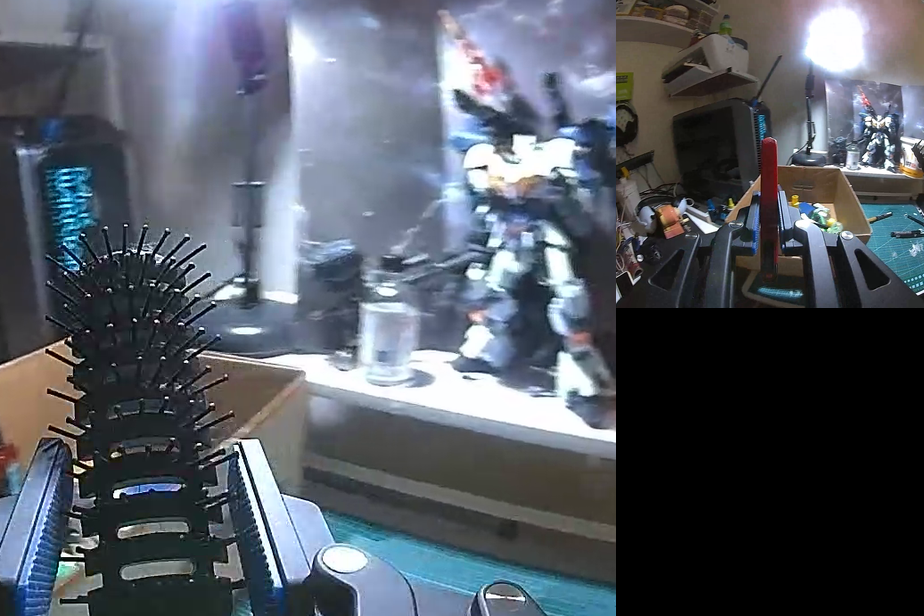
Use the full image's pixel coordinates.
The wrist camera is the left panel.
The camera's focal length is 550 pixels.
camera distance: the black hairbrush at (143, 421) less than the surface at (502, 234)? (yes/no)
yes

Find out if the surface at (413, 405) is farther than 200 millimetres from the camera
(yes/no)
yes

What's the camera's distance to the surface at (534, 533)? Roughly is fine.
Looks like 489 millimetres.

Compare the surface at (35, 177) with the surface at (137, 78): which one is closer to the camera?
The surface at (35, 177) is the nearer one.

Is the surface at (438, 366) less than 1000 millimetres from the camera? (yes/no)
yes

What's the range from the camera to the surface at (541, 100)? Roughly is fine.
Roughly 507 millimetres from the viewpoint.

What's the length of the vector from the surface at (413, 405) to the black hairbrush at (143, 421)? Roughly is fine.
Around 374 millimetres, point to point.

